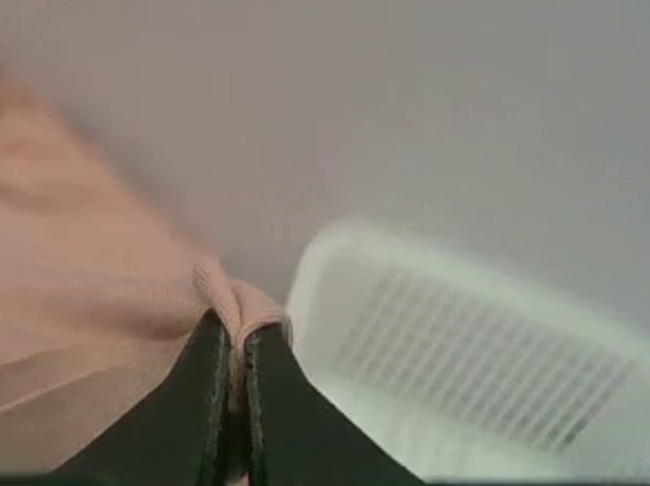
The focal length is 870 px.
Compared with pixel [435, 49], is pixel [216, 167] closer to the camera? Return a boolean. False
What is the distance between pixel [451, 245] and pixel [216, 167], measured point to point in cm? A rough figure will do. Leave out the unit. 14
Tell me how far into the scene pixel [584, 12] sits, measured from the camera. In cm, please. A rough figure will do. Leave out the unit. 39
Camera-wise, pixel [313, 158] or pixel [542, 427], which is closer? pixel [313, 158]
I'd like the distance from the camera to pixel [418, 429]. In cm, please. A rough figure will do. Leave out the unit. 55
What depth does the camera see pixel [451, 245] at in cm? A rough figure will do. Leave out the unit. 51
